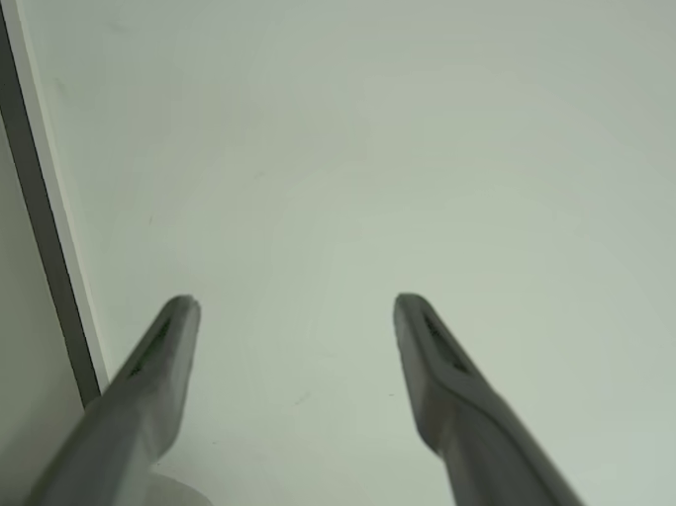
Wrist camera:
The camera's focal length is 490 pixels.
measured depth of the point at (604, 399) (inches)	34.1
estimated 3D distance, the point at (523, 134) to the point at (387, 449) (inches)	24.1
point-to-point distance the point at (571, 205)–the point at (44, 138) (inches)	30.3
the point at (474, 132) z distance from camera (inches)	26.9
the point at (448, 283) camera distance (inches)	30.7
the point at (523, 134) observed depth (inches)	26.9
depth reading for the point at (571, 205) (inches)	28.5
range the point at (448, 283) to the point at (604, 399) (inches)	14.3
